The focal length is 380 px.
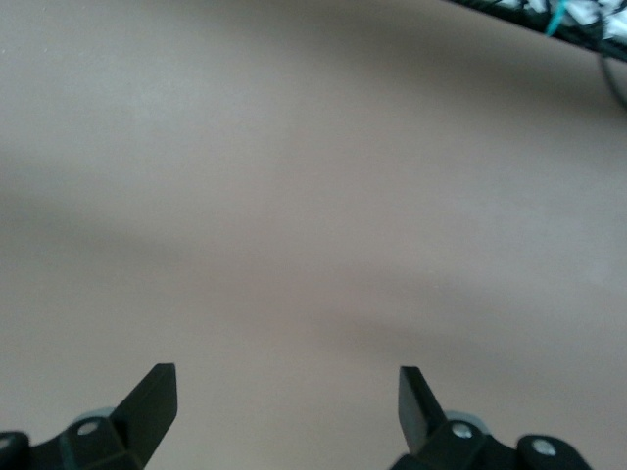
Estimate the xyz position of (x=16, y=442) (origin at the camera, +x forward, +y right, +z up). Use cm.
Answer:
(10.0, -7.9, -5.4)

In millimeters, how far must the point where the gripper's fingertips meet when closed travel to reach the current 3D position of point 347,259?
366

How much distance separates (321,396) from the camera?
1.811 ft

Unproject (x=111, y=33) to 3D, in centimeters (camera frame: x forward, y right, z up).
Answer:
(48.4, -26.4, 26.2)

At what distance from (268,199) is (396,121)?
19.8cm

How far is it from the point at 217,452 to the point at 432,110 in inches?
22.85

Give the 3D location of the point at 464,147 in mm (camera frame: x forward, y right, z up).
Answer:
(503, 198, 119)

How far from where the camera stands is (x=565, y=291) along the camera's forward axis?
1.740ft

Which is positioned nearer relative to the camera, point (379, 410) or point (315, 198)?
point (315, 198)

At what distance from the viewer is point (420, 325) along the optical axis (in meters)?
0.54

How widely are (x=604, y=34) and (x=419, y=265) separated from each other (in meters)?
0.37

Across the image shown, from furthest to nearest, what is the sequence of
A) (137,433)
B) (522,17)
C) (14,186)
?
1. (14,186)
2. (522,17)
3. (137,433)

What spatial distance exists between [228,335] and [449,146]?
0.40 m

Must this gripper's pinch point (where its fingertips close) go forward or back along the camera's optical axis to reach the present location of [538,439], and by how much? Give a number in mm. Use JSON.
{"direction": "back", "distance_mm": 66}

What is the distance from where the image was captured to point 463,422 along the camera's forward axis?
10.7 cm

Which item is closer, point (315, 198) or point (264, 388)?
point (315, 198)

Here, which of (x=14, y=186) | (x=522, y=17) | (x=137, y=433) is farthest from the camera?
(x=14, y=186)

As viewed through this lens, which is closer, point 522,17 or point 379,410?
point 522,17

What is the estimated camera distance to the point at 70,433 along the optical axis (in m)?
0.10

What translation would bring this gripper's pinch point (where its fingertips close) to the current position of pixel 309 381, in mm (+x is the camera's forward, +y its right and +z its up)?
(385, 1, -151)

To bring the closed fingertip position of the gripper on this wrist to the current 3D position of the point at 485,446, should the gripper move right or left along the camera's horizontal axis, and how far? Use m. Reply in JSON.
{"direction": "right", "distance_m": 0.056}

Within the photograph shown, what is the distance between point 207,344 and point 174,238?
15.8 cm

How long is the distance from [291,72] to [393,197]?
21.1 cm

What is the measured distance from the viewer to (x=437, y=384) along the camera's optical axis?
549mm

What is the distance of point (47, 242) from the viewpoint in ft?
1.71

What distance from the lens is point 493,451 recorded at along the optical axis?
10.1cm

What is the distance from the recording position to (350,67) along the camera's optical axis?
48.9cm
